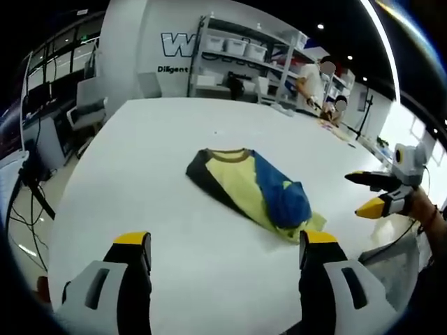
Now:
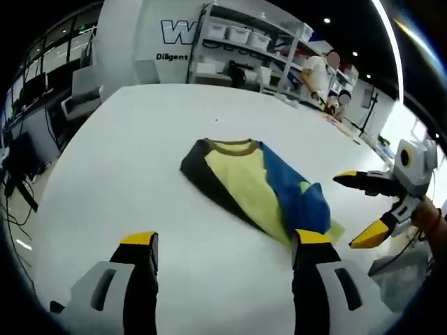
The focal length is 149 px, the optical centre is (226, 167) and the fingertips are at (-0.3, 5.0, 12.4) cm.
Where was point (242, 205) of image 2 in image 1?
[237, 203]
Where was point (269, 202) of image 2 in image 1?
[257, 198]
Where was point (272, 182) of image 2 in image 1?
[260, 182]
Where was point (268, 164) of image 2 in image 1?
[258, 168]
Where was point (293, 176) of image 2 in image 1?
[278, 177]
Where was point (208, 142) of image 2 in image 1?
[208, 151]
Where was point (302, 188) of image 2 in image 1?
[284, 186]
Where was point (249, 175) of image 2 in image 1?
[242, 178]
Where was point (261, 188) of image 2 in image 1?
[251, 188]
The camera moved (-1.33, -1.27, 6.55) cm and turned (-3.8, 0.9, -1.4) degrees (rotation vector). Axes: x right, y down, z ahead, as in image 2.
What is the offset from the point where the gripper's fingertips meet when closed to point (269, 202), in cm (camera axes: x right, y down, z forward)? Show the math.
Same point in image 1: (257, 198)
Lens distortion: too large to triangulate
Depth: about 22.0 cm
Right of the camera: about 6.8 cm
Down from the camera: about 5.5 cm
From the fingertips = (right, down, depth) - fingertips = (6.8, 5.5, 22.0) - (-0.3, 5.0, 12.4) = (7.1, 0.5, 9.6) cm
Between the fingers? no
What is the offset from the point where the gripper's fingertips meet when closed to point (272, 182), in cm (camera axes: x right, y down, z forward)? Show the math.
Same point in image 1: (260, 182)
Lens distortion: small
With the camera's turn undone = (260, 182) rotated by (3.8, -0.9, 1.4) degrees = (257, 173)
Parallax in x = 257 - 272 = -15 px
Pixels from centre = 257 - 226 = 31 px
Depth = (focal length * move right - pixels from centre * move ahead) / parallax = (149 * (-1.33) - 31 * 6.55) / (-15) = (-198.17 - 203.05) / (-15) = -401.22 / (-15) = 26.7 cm
Right of the camera: about 8.6 cm
Down from the camera: about 2.8 cm
From the fingertips = (right, down, depth) - fingertips = (8.6, 2.8, 26.7) - (-0.3, 5.0, 12.4) = (8.9, -2.2, 14.3) cm
Between the fingers? no
